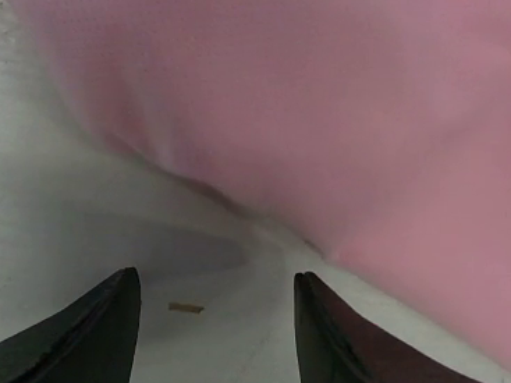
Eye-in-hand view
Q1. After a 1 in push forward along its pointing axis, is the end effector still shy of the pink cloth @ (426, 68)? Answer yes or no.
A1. Yes

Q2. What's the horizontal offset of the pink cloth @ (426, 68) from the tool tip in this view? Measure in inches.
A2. 2.3 in to the right

